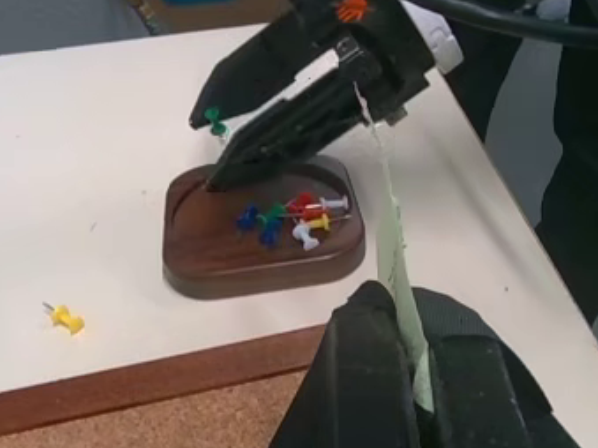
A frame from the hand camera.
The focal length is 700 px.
Are the camera and the spot at (304, 228) separated by more than 60 cm? No
Estimate the distance from the camera to the spot at (164, 307). Tell me briefly. Around 29.4 cm.
please estimate depth for the spot at (493, 210)
Tell me briefly. 31.9 cm, roughly.
From where this photo was taken, how far away is the spot at (103, 290)? Tell me briefly. That's 30.8 cm.
